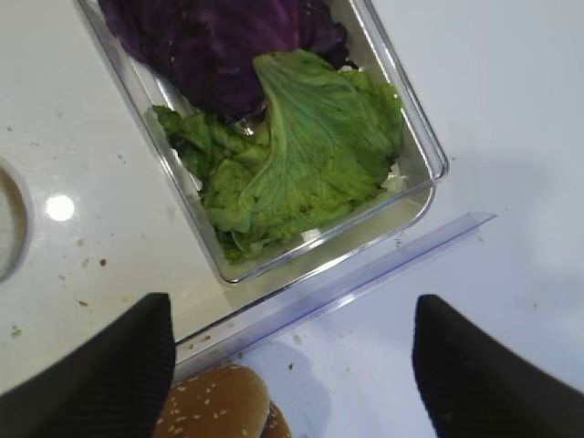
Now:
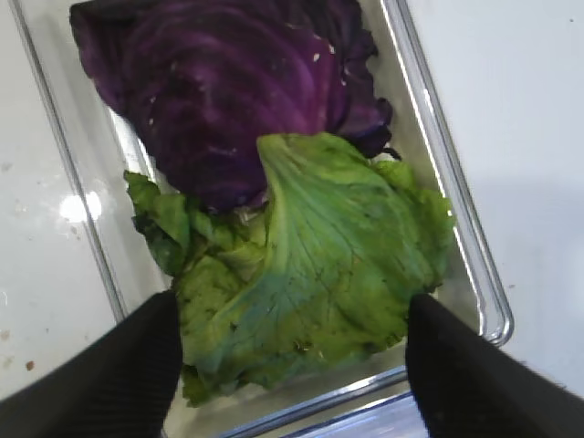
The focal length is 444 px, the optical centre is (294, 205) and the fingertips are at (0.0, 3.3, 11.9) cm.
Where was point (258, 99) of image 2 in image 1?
[249, 30]
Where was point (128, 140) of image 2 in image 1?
[149, 82]
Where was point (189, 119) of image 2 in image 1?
[200, 51]
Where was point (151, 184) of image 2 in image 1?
[174, 113]
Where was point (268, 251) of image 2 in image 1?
[272, 143]
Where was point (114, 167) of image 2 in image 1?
[143, 105]
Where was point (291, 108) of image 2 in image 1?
[273, 35]
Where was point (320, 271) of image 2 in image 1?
[311, 157]
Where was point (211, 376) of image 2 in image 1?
[243, 237]
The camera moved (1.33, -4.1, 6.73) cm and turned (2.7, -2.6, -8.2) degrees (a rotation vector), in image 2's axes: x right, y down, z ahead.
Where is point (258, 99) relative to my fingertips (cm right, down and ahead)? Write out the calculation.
Match in image 1: (249, 30)
Lens distortion: small
Corrected for the turn = (249, 30) rotated by (-2.7, 2.6, 8.2) degrees = (293, 51)
Disparity in y = 51 − 99 = -48 px
Pixels from centre = 51 − 205 = -154 px
Depth = (focal length × move down − pixels from centre × move ahead) / disparity = (444 × (-4.1) − (-154) × 6.73) / (-48) = (-1820.4 − (-1036.42)) / (-48) = -783.98 / (-48) = 16.3 cm
Right of the camera = (x − centre x) × depth / focal length = (258 − 294) × 16.3 / 444 = -1.3 cm
Down from the camera = (y − centre y) × depth / focal length = (99 − 205) × 16.3 / 444 = -3.9 cm
Offset = (right, down, depth) − fingertips = (-1.3, -3.9, 16.3) − (0.0, 3.3, 11.9) = (-1.3, -7.2, 4.4) cm
Is that point where the fingertips would close? no
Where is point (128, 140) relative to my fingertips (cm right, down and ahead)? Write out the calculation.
Match in image 1: (149, 82)
Lens distortion: small
Corrected for the turn = (149, 82) rotated by (-2.7, 2.6, 8.2) degrees = (190, 88)
Disparity in x = 190 − 128 = 62 px
Pixels from centre = 190 − 294 = -104 px
Depth = (focal length × move right − pixels from centre × move ahead) / disparity = (444 × 1.33 − (-104) × 6.73) / 62 = (590.52 − (-699.92)) / 62 = 1290.44 / 62 = 20.8 cm
Right of the camera = (x − centre x) × depth / focal length = (128 − 294) × 20.8 / 444 = -7.8 cm
Down from the camera = (y − centre y) × depth / focal length = (140 − 205) × 20.8 / 444 = -3.0 cm
Offset = (right, down, depth) − fingertips = (-7.8, -3.0, 20.8) − (0.0, 3.3, 11.9) = (-7.8, -6.3, 8.9) cm
Is that point where the fingertips would close? no
